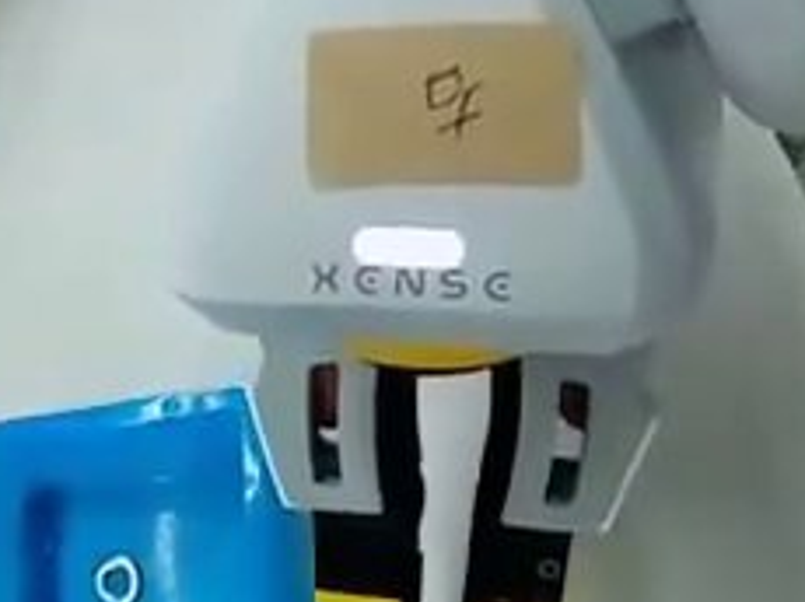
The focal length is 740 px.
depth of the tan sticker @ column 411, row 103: 6.6 cm
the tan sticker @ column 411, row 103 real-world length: 2.5 cm
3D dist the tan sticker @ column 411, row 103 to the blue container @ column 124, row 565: 23.1 cm
